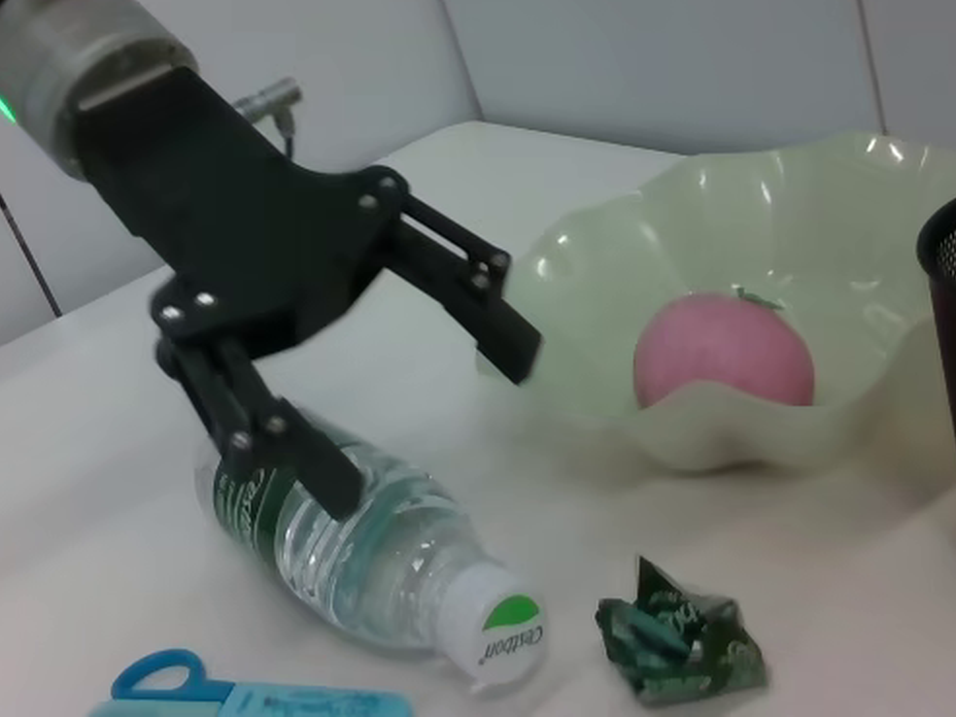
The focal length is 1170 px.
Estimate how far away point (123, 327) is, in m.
0.784
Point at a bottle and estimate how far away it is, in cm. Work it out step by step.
Location: (399, 576)
Edges: (319, 614), (438, 484)
Size in the image = √((438 - 319)² + (614 - 484)²) = 176 px
Real size ≈ 5.9 cm
Distance = focal length · real size / size in the image = 1170 · 5.9 / 176 = 39.2 cm
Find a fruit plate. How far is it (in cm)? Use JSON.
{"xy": [809, 226], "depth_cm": 52.9}
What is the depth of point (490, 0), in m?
0.872
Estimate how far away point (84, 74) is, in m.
0.350
